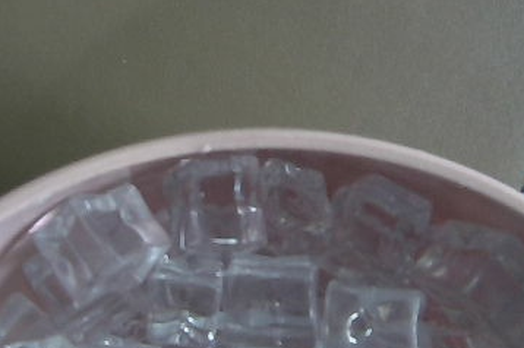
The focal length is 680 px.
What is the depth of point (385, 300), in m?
0.174
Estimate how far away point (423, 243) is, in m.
0.176
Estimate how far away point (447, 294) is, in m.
0.173
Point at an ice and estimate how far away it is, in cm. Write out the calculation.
Location: (270, 293)
Edges: (223, 301), (315, 303)
Apparent size = √((315 - 223)² + (303 - 301)²) = 92 px
True size ≈ 2.4 cm
Depth = focal length · true size / apparent size = 680 · 2.4 / 92 = 17.7 cm
